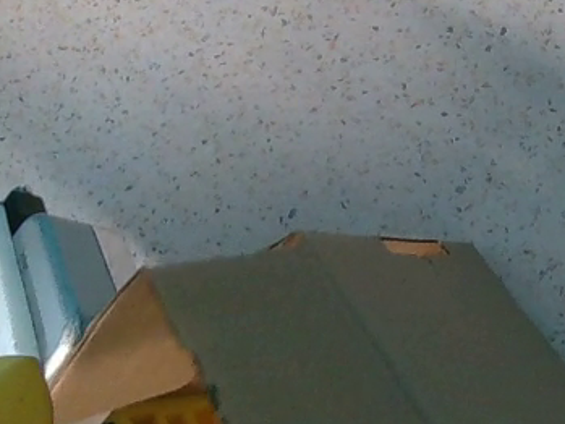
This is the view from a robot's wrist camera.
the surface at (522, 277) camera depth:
0.288 meters.
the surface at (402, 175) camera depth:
0.312 meters.
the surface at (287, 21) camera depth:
0.341 meters.
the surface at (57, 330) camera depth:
0.138 meters.
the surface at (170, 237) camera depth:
0.346 meters.
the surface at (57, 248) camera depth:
0.152 meters.
